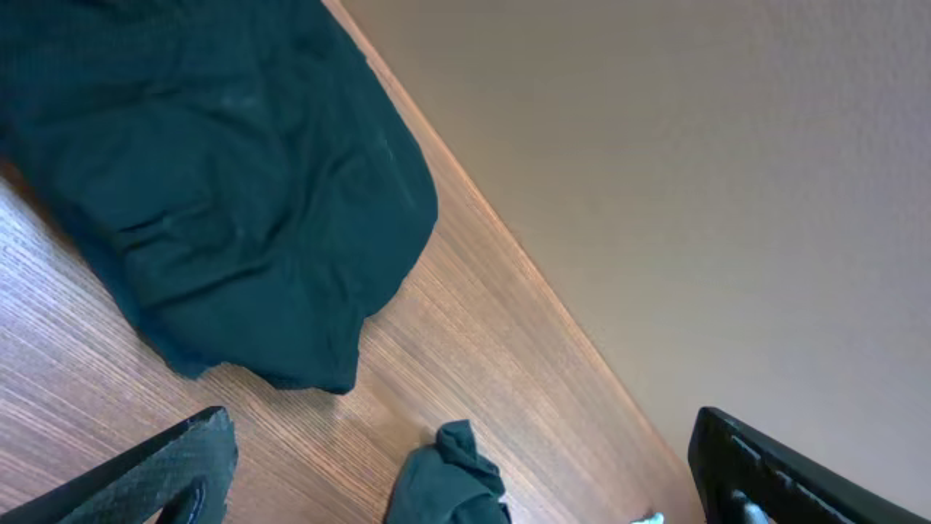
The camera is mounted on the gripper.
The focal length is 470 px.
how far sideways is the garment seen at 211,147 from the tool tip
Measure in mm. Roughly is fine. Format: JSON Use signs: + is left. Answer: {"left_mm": 160}
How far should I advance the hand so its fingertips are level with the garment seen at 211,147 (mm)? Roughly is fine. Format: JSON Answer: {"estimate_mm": 227}
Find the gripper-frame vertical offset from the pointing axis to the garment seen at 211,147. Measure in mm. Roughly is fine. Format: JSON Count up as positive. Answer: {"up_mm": 7}
